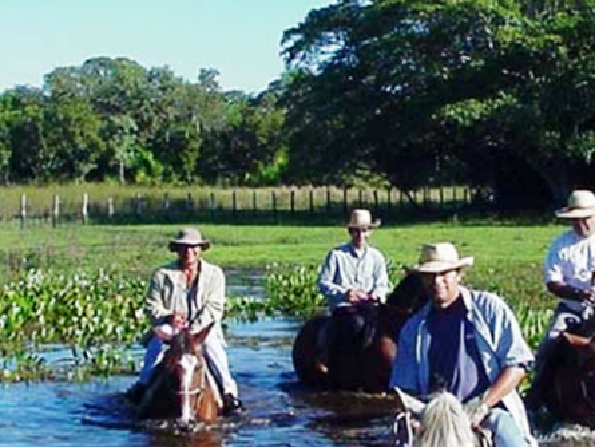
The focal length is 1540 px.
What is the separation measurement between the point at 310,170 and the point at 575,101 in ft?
29.8

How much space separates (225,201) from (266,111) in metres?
15.5

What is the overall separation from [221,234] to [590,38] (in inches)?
451

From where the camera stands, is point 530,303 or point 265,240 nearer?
point 530,303

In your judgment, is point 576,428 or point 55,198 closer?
point 576,428

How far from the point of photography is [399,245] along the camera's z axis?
3113 cm

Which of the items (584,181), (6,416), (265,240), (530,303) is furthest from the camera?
(584,181)

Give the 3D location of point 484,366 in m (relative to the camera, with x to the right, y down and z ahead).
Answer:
(0.97, 0.74, 7.92)

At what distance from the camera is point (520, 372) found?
7.69 meters

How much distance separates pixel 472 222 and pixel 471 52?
590cm

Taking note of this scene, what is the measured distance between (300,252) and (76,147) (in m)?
35.7

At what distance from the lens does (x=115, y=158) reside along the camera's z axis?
222 ft

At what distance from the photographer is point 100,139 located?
66.4 metres

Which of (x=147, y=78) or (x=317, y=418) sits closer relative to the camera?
(x=317, y=418)

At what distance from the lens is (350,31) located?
4657 centimetres

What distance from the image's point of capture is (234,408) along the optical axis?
12.6 meters

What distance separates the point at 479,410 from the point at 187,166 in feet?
204

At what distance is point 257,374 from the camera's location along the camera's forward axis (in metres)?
15.2

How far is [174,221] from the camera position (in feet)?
160

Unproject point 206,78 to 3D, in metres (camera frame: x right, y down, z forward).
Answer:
(-4.66, -7.47, 80.32)

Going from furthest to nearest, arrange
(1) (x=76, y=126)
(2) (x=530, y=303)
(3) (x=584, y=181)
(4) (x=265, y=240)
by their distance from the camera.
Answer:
(1) (x=76, y=126), (3) (x=584, y=181), (4) (x=265, y=240), (2) (x=530, y=303)

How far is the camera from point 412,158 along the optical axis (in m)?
46.7

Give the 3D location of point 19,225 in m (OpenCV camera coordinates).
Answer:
(-7.94, 0.07, 44.89)
